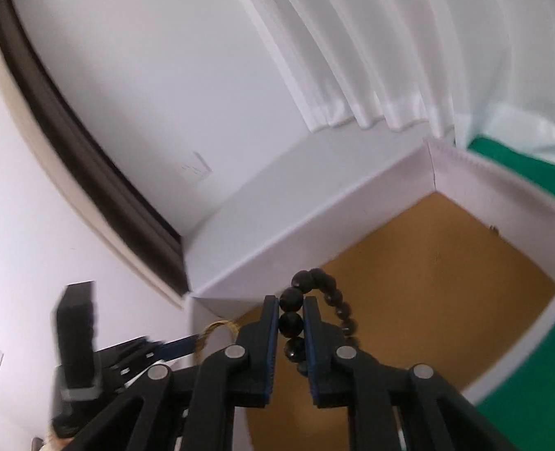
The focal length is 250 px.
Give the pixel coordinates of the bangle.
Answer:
(213, 332)

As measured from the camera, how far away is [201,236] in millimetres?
738

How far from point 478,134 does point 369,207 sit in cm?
33.3

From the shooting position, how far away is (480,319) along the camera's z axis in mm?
207

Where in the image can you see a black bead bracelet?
(291, 323)

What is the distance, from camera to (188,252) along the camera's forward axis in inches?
27.87

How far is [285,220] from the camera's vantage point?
1.863 ft

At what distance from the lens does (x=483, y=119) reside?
34.5cm

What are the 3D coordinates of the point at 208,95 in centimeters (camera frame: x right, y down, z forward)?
(-22.2, -41.2, 69.4)

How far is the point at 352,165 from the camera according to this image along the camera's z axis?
595 millimetres

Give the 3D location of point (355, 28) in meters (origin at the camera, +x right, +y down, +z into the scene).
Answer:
(0.181, -0.478, 0.445)

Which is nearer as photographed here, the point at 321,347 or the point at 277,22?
the point at 321,347

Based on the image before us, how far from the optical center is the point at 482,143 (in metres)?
0.38

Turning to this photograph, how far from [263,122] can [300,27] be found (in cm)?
35.2

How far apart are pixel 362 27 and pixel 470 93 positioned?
0.980 feet

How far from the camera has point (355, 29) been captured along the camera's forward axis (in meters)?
0.45

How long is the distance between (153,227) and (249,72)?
1.915 ft

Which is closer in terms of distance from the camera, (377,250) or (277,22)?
(377,250)

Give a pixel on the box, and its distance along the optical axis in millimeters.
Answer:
(277, 215), 605 millimeters

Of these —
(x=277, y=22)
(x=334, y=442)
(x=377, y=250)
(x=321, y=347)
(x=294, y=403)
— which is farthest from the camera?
(x=277, y=22)
